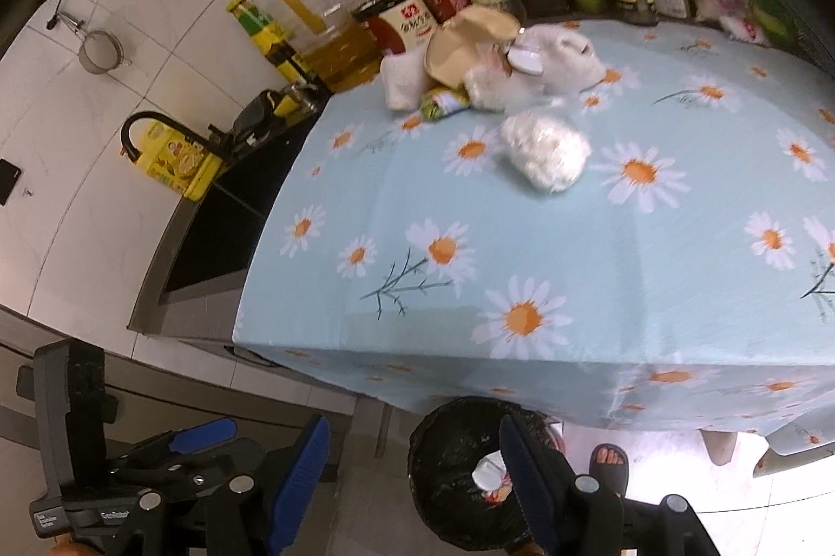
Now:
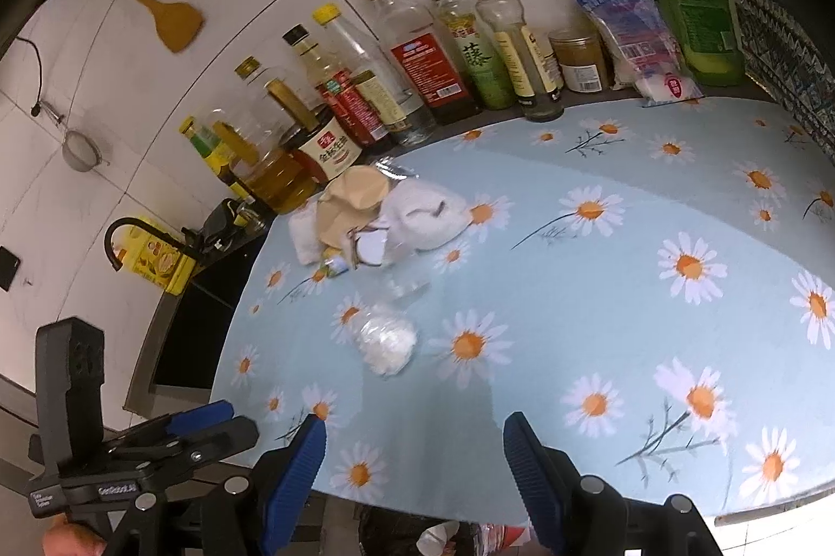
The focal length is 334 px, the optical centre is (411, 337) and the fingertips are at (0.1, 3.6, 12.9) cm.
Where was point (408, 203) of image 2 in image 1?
[558, 34]
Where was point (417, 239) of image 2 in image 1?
[565, 71]
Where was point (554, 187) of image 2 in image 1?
[672, 71]
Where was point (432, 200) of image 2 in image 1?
[578, 39]
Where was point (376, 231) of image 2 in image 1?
[525, 51]
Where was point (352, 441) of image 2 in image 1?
[502, 277]
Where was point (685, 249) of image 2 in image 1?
[793, 140]
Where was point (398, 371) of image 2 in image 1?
[567, 186]
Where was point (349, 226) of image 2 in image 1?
[472, 59]
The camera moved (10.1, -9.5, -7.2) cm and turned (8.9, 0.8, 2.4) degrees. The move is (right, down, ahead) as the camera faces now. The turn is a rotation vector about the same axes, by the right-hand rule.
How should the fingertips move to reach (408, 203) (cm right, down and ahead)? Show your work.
Same point in image 1: (558, 34)
Lens distortion: too large to triangulate
Depth by eye: about 25.3 cm
Right of the camera: about -0.2 cm
Down from the camera: about -10.8 cm
From the fingertips = (right, down, depth) - fingertips = (-0.2, -10.8, 25.3) - (0.1, 3.6, 12.9) = (-0.3, -14.4, 12.4) cm
Would the fingertips close on that exact spot? no
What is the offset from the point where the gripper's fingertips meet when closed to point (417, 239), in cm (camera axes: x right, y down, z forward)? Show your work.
Same point in image 1: (565, 71)
Lens distortion: too large to triangulate
Depth by eye: about 27.1 cm
Right of the camera: about 0.5 cm
Down from the camera: about -8.2 cm
From the fingertips = (right, down, depth) - fingertips = (0.5, -8.2, 27.1) - (0.1, 3.6, 12.9) = (0.4, -11.8, 14.2) cm
Would the fingertips close on that exact spot? no
